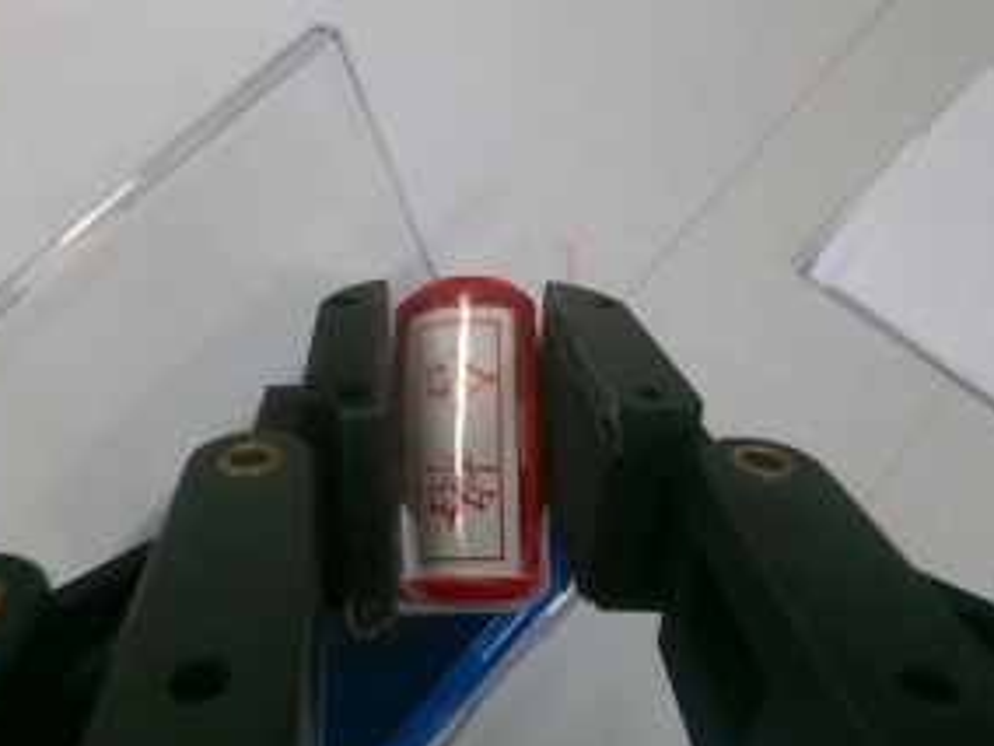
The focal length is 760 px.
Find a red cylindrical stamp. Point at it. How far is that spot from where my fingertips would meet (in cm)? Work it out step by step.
Where the fingertips would meet: at (446, 387), depth ~ 10.8 cm
Red cylindrical stamp: at (467, 380), depth ~ 10.5 cm
Ahead = object depth - fingertip depth = 10.5 - 10.8 = -0.3 cm
Right of the fingertips ~ 0.3 cm
Down from the fingertips ~ -0.1 cm
Distance = sqrt(ahead**2 + right**2 + down**2) = sqrt((-0.3)**2 + 0.3**2 + (-0.1)**2) = 0.4 cm
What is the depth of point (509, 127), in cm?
26.0
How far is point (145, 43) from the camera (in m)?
0.28
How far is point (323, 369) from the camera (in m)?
0.09
